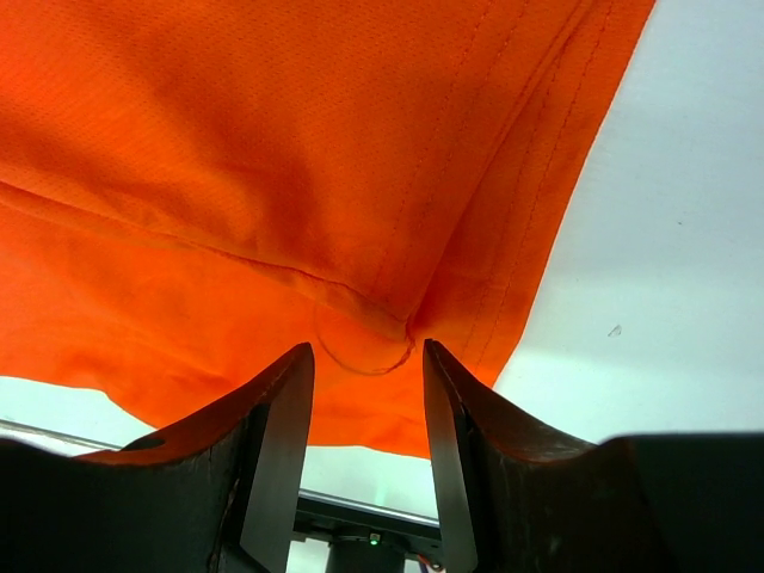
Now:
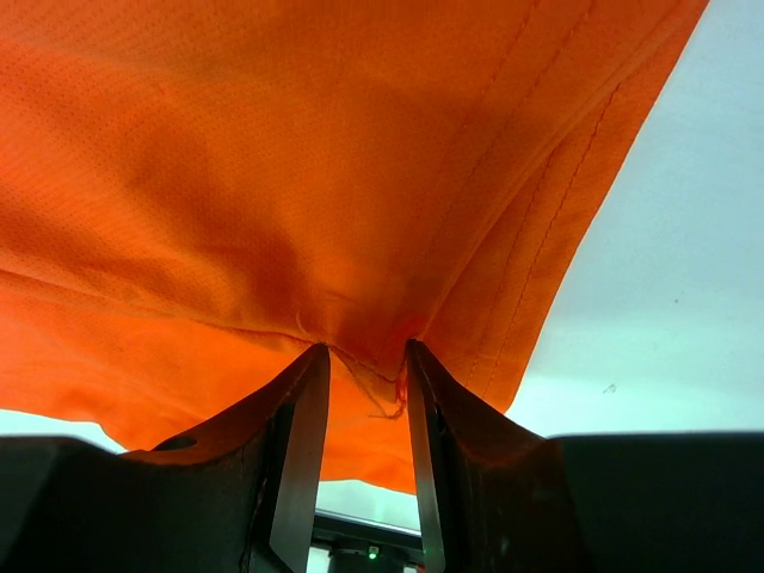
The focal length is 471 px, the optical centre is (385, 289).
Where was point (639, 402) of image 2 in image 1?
[643, 347]
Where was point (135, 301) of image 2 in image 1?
[154, 223]
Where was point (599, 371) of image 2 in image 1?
[605, 311]
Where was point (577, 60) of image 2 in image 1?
out of view
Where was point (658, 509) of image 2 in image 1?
on the gripper
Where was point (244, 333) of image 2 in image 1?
[257, 266]
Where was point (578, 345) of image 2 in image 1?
[584, 281]
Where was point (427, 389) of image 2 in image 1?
on the gripper
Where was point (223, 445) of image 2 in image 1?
on the gripper
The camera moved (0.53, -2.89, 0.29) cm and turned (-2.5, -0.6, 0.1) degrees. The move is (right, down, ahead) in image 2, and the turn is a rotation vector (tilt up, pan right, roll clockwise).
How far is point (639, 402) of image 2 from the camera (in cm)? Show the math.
Same point in image 1: (643, 347)
Lens distortion: small
Corrected for the turn = (643, 347) rotated by (2.5, 0.6, -0.1) degrees = (648, 326)
Shift in y = 326 - 402 = -76 px
Pixels from centre = 326 - 289 = 37 px
Depth = (focal length * move down - pixels from centre * move ahead) / shift = (471 * (-2.89) - 37 * 0.29) / (-76) = (-1361.19 - 10.73) / (-76) = -1371.92 / (-76) = 18.1 cm
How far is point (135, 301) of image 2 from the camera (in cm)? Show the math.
Same point in image 1: (154, 223)
Lens distortion: small
Corrected for the turn = (154, 223) rotated by (2.5, 0.6, -0.1) degrees = (158, 203)
Shift in y = 203 - 301 = -98 px
Pixels from centre = 203 - 289 = -86 px
Depth = (focal length * move down - pixels from centre * move ahead) / shift = (471 * (-2.89) - (-86) * 0.29) / (-98) = (-1361.19 - (-24.94)) / (-98) = -1336.25 / (-98) = 13.6 cm
